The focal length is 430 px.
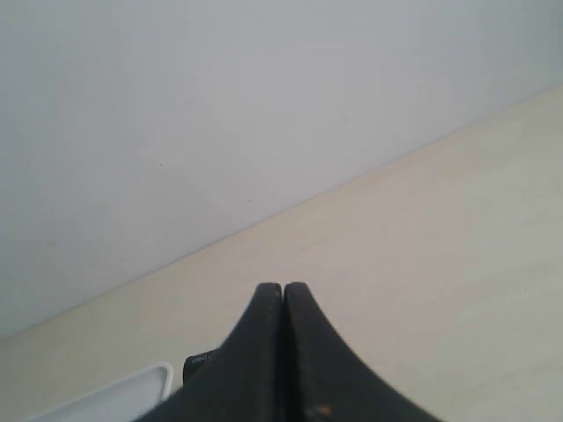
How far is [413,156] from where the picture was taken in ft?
2.134

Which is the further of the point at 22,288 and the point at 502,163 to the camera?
the point at 22,288

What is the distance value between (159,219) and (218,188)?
4.31 inches

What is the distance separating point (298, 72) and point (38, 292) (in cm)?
56.6

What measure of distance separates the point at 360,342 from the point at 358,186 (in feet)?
0.993

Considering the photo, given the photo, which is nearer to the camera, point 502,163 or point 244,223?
point 502,163

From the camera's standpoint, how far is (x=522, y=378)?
0.975ft

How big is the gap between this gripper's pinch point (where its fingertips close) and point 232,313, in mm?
427

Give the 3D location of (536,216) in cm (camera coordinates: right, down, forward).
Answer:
(24.8, 2.2, 42.4)

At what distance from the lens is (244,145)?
64.2cm

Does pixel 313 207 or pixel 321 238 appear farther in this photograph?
pixel 313 207

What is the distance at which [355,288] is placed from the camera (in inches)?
18.03

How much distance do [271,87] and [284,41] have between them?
63 millimetres

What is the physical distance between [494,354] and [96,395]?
1.427 ft

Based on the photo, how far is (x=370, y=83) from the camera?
2.007ft

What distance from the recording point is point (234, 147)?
2.106 ft

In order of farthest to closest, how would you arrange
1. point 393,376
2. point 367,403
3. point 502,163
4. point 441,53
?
point 441,53 → point 502,163 → point 393,376 → point 367,403

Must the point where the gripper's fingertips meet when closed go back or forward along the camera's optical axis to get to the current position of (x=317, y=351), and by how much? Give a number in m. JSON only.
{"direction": "back", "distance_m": 0.038}

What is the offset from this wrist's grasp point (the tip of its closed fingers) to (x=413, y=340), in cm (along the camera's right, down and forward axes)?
(11.3, 9.2, 24.7)

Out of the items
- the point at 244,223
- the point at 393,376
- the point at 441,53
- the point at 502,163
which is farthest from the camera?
the point at 244,223

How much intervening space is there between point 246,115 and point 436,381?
422 mm

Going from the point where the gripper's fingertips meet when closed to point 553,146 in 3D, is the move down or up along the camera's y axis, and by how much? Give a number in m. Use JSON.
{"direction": "up", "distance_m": 0.087}

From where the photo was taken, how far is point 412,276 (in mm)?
434

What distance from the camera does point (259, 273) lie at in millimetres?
576

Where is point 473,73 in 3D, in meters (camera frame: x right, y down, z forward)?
(0.272, -0.170, 0.615)

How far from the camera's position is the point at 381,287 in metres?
0.442

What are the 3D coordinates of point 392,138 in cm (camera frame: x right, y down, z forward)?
(16.9, -8.3, 65.2)
